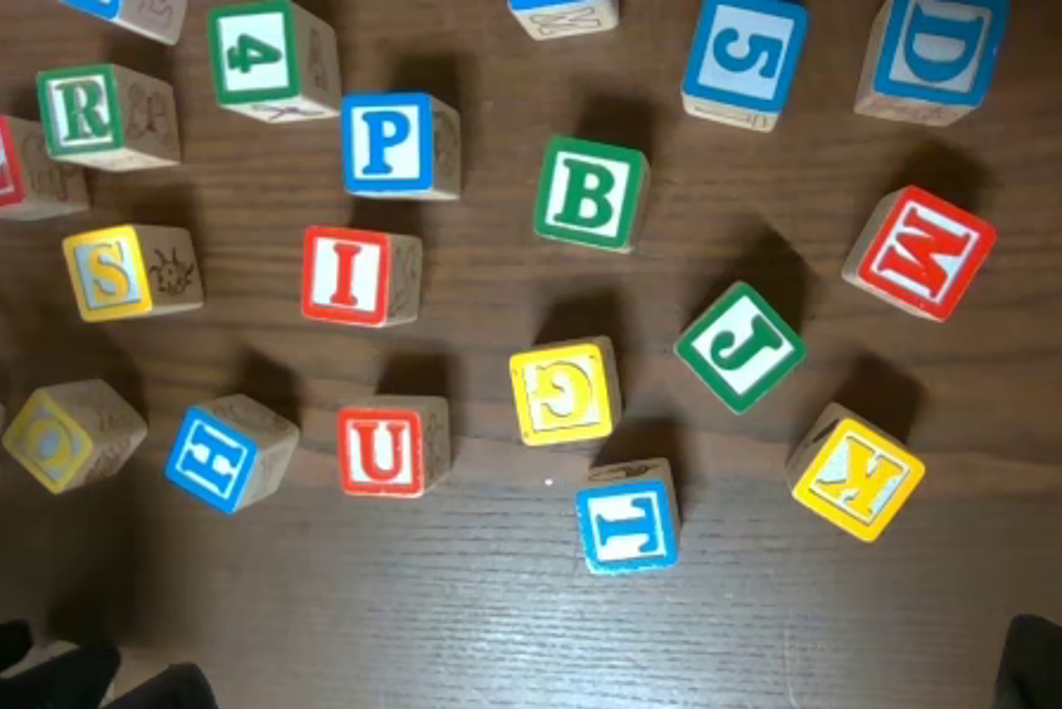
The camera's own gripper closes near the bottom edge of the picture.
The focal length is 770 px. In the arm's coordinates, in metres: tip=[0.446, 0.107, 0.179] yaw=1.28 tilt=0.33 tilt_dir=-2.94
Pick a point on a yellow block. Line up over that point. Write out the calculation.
Yellow block: at (859, 477)
Spot straight below the gripper: (666, 452)
Offset right in the picture ~ 0.061 m
Offset up in the picture ~ -0.003 m
Picture right, in the arm's axes = (cos(yaw), sin(yaw)) = (cos(1.28), sin(1.28)) = (0.287, 0.958)
Picture up, in the arm's axes = (-sin(yaw), cos(yaw)) = (-0.958, 0.287)
Move = offset right * picture right + offset up * picture up = 0.061 * (0.287, 0.958) + (-0.003) * (-0.958, 0.287) = (0.020, 0.058) m
Target = tip + move = (0.446, 0.107) + (0.020, 0.058) = (0.466, 0.165) m
Distance to move = sqrt(0.020**2 + 0.058**2) = 0.061 m
Lined up before the move (within 0.02 m)? 0.061 >= 0.02, so no
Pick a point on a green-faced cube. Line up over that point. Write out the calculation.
Green-faced cube: at (738, 345)
Spot straight below the gripper: (666, 452)
Offset right in the picture ~ 0.023 m
Offset up in the picture ~ 0.038 m
Picture right, in the arm's axes = (cos(yaw), sin(yaw)) = (cos(1.28), sin(1.28)) = (0.287, 0.958)
Picture up, in the arm's axes = (-sin(yaw), cos(yaw)) = (-0.958, 0.287)
Move = offset right * picture right + offset up * picture up = 0.023 * (0.287, 0.958) + 0.038 * (-0.958, 0.287) = (-0.030, 0.033) m
Target = tip + move = (0.446, 0.107) + (-0.030, 0.033) = (0.416, 0.140) m
Distance to move = sqrt((-0.030)**2 + 0.033**2) = 0.045 m
Lined up before the move (within 0.02 m)? 0.045 >= 0.02, so no
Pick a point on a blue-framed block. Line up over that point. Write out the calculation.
Blue-framed block: at (747, 39)
Spot straight below the gripper: (666, 452)
Offset right in the picture ~ 0.024 m
Offset up in the picture ~ 0.126 m
Picture right, in the arm's axes = (cos(yaw), sin(yaw)) = (cos(1.28), sin(1.28)) = (0.287, 0.958)
Picture up, in the arm's axes = (-sin(yaw), cos(yaw)) = (-0.958, 0.287)
Move = offset right * picture right + offset up * picture up = 0.024 * (0.287, 0.958) + 0.126 * (-0.958, 0.287) = (-0.114, 0.059) m
Target = tip + move = (0.446, 0.107) + (-0.114, 0.059) = (0.332, 0.166) m
Distance to move = sqrt((-0.114)**2 + 0.059**2) = 0.128 m
Lined up before the move (within 0.02 m)? 0.128 >= 0.02, so no
